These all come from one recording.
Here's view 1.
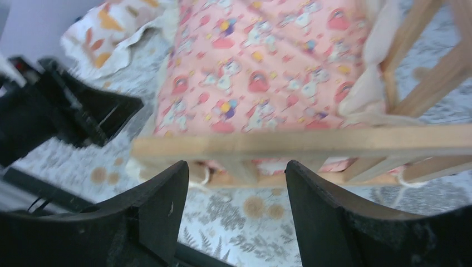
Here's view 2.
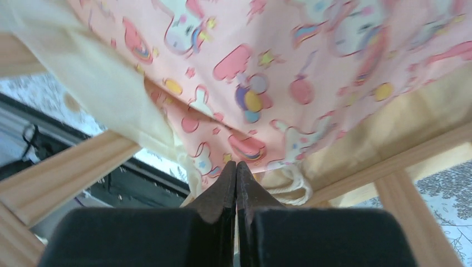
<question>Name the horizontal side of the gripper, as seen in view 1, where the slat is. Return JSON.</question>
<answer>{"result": "right"}</answer>
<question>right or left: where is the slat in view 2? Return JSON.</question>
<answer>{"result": "left"}</answer>
